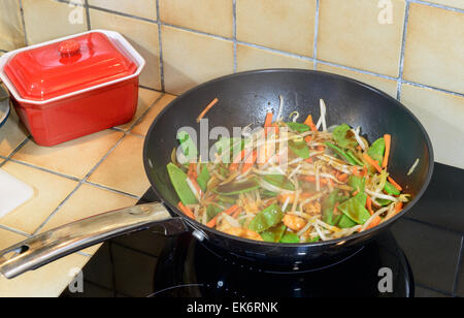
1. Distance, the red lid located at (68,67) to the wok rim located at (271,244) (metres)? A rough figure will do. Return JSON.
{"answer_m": 0.38}
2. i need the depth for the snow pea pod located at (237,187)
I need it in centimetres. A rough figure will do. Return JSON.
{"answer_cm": 109}
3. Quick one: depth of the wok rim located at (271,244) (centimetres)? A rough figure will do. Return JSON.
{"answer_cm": 92}
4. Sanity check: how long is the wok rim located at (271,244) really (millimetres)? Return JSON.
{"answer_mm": 286}
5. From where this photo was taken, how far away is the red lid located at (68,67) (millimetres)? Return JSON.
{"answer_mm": 1150}
